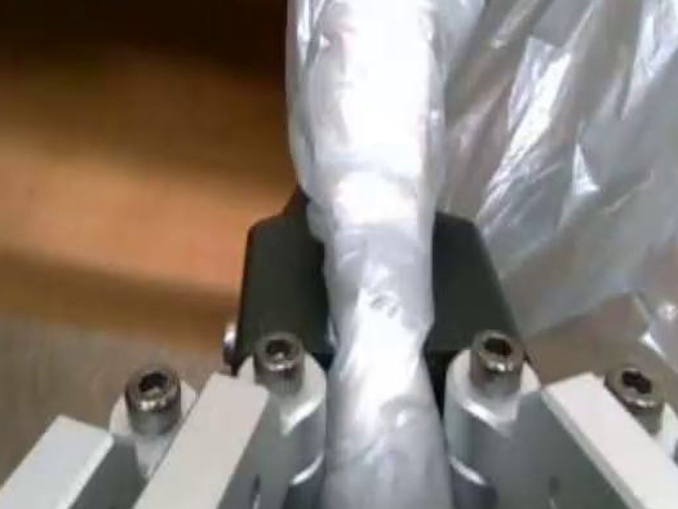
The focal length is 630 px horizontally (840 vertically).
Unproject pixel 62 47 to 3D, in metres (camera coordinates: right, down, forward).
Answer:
(-0.223, -0.125, 0.483)

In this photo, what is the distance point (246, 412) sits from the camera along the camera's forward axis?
8.5cm

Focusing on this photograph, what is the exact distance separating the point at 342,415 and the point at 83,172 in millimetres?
371

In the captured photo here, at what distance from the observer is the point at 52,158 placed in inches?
16.56

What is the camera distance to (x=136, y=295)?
0.405 m

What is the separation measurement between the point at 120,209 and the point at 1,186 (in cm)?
7.8

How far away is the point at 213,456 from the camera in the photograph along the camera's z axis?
7.8 cm

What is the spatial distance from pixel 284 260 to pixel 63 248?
31.3 centimetres

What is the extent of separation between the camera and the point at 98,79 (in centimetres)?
47.3

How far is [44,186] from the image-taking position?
16.06 inches

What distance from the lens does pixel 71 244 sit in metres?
0.390

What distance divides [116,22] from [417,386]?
1.601ft

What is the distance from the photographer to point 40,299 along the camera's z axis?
408mm

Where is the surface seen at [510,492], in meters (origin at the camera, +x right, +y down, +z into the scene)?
(0.025, 0.026, 0.095)

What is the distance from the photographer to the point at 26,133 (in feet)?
1.403

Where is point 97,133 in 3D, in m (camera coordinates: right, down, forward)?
(-0.176, -0.066, 0.442)
